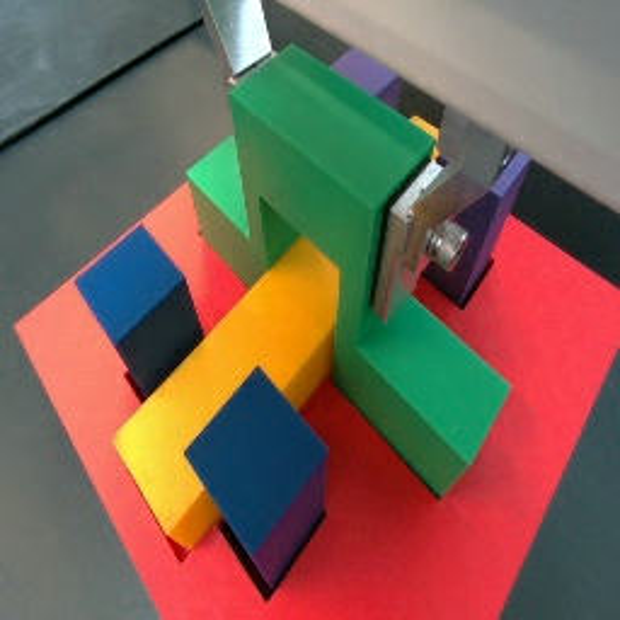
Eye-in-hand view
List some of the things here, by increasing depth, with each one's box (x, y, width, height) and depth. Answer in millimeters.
- blue block: [186, 368, 141, 221]; 109 mm
- blue block: [78, 228, 125, 167]; 136 mm
- red square board: [17, 186, 603, 434]; 147 mm
- purple block: [424, 153, 106, 155]; 158 mm
- yellow block: [114, 240, 225, 307]; 159 mm
- purple block: [332, 48, 68, 61]; 189 mm
- yellow block: [412, 116, 26, 44]; 213 mm

